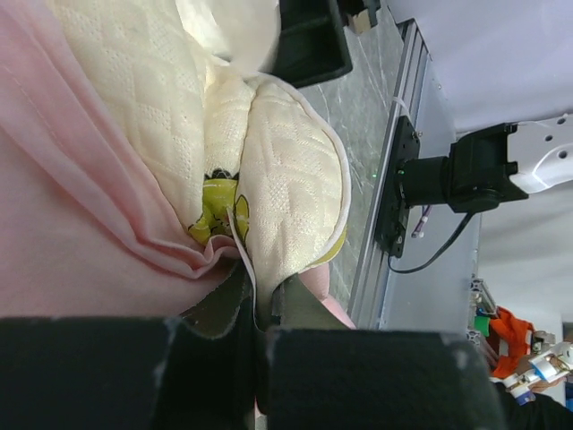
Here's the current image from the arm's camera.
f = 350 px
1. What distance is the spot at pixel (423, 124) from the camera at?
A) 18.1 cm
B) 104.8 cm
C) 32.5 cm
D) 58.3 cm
D)
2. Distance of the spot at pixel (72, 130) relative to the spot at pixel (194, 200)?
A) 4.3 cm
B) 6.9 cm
A)
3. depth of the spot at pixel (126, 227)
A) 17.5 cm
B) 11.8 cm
B)
